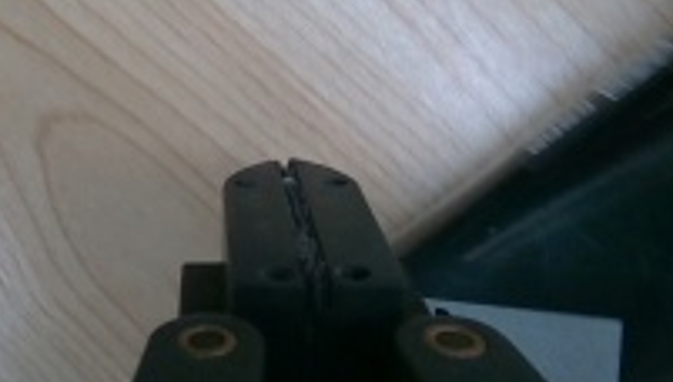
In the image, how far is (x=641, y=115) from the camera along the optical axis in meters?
0.102

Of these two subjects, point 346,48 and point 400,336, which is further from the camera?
point 346,48

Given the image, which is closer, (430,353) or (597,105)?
(430,353)

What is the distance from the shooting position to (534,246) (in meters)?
0.101

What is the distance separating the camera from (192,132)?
123 millimetres

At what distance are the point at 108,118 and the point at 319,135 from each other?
0.037 meters

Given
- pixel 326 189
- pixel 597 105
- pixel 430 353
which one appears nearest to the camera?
pixel 430 353

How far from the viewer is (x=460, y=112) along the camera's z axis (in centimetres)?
12.4

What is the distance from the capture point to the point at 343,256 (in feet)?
0.271

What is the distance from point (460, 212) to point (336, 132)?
29 millimetres

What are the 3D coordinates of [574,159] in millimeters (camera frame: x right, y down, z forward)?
(31, -4, 103)

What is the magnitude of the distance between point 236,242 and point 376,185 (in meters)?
0.044

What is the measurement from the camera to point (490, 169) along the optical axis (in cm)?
11.8

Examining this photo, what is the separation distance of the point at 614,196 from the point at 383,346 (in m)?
0.041

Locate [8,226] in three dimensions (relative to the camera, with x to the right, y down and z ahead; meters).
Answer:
(-0.058, 0.006, 0.122)

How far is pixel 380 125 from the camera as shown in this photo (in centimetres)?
12.4

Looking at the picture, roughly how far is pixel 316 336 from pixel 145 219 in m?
0.055

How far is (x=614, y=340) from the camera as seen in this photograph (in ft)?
0.333

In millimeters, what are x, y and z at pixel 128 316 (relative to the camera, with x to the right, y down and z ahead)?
(-36, 22, 122)

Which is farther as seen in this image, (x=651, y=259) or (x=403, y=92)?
(x=403, y=92)

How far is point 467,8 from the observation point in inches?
4.92

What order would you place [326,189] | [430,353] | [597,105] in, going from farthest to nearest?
[597,105]
[326,189]
[430,353]

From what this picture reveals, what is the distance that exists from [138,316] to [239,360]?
0.197 feet
